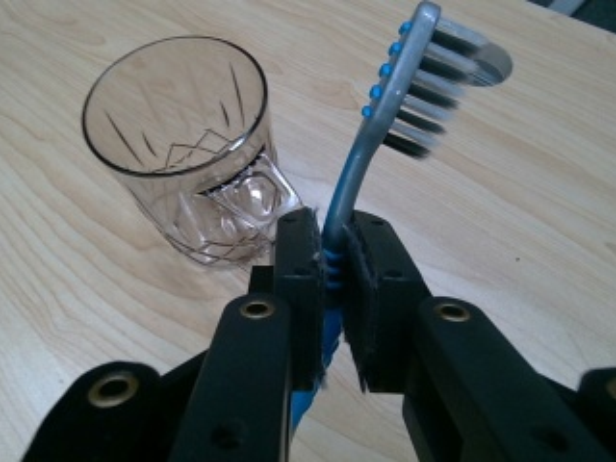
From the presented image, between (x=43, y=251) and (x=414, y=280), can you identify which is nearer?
(x=414, y=280)

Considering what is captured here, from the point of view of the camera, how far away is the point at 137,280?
242 mm

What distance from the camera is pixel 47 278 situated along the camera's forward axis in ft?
0.802

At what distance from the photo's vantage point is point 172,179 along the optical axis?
15.5 centimetres

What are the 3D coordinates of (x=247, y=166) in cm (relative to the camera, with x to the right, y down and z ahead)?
(-2.4, -2.6, 16.6)

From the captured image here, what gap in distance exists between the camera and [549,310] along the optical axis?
22.5 centimetres

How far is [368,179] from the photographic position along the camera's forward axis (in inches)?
10.53

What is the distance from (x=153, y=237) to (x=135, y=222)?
17 mm

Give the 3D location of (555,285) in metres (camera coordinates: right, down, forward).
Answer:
(0.135, 0.030, 0.231)

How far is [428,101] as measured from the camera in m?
0.094

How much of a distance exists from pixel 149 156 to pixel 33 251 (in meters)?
0.112

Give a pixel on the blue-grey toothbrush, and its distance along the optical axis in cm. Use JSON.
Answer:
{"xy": [389, 116], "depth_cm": 9.1}

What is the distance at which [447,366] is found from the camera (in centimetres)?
6.1

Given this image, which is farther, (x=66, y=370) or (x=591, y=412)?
(x=66, y=370)

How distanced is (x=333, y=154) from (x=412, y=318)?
0.213 m

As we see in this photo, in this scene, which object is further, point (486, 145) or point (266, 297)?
point (486, 145)

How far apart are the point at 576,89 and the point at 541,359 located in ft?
0.646

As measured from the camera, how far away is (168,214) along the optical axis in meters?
0.181
